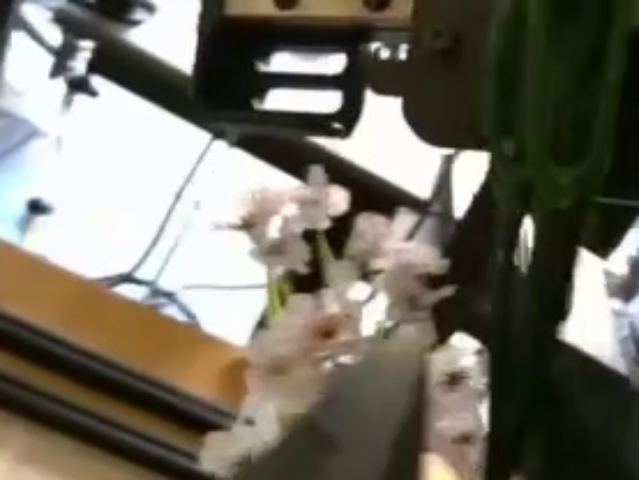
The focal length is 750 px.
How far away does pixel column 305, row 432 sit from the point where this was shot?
Somewhere near 7.3 cm.

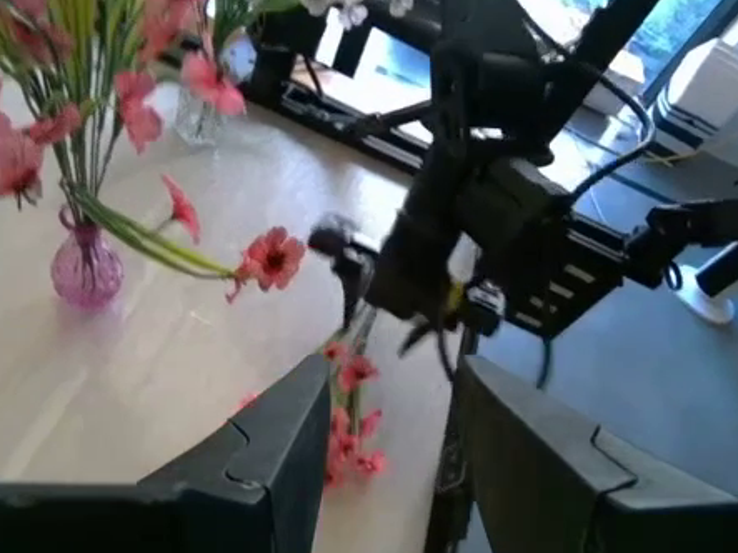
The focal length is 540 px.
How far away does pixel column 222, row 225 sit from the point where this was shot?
Somewhere near 59.4 cm.

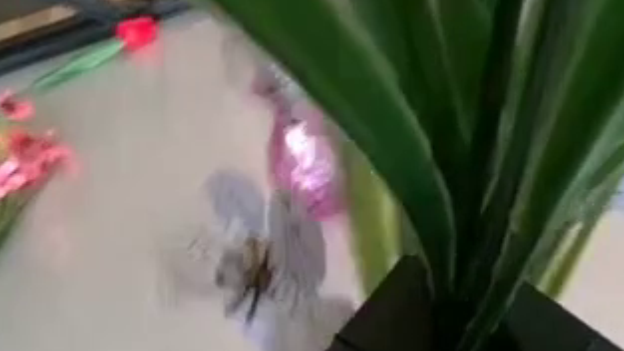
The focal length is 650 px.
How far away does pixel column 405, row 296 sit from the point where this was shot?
Somewhere near 8.5 cm.

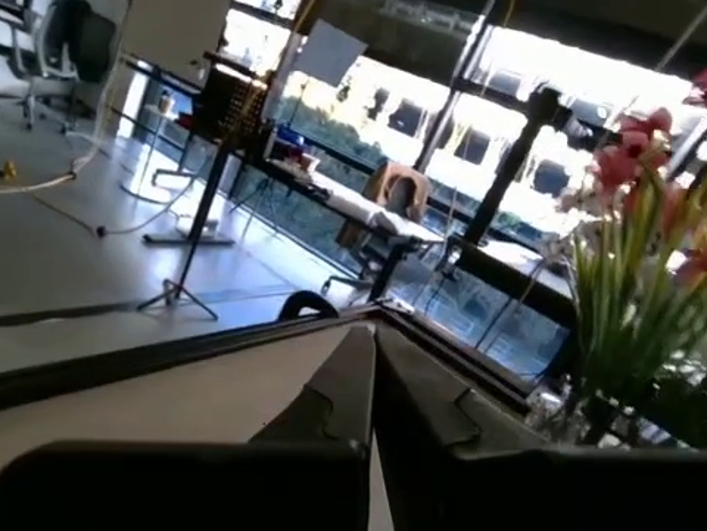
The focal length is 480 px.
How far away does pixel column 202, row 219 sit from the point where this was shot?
Somewhere near 292.1 cm.

